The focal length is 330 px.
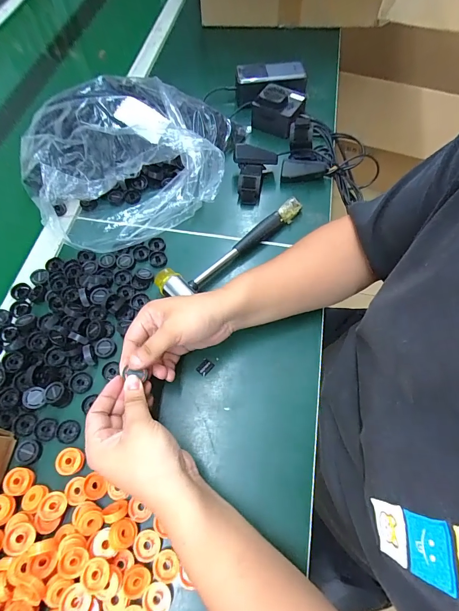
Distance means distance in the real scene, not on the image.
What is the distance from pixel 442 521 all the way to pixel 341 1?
93.0 centimetres

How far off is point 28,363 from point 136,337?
0.156 m

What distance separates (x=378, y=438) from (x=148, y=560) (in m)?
0.246

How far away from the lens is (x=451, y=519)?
0.191 metres

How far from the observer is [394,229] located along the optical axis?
0.343 metres

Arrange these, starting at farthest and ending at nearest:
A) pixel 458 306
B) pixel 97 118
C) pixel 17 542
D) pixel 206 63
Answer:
pixel 206 63 > pixel 97 118 > pixel 17 542 > pixel 458 306

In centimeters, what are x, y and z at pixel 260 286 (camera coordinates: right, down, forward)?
(3.5, -2.2, 37.0)

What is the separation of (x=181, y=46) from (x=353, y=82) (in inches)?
22.67

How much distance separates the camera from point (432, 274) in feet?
0.817

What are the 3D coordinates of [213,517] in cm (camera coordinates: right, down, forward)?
(-1.3, 17.5, 27.0)

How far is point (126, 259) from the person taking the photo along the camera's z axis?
0.476 m

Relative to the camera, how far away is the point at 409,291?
27.2cm

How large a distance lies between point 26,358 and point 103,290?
0.123 metres

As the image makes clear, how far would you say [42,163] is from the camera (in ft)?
1.533

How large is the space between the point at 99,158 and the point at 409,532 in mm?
566

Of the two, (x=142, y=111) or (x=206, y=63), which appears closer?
(x=142, y=111)

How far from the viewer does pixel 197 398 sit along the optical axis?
39.2cm

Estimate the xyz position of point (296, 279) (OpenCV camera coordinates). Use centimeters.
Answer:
(7.7, -3.0, 37.8)

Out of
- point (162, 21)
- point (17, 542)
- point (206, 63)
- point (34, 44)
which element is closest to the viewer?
point (17, 542)

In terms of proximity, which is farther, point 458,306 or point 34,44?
point 34,44

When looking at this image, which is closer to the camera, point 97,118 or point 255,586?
point 255,586

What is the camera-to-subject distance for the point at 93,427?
308 millimetres

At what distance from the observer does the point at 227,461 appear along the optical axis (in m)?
0.363
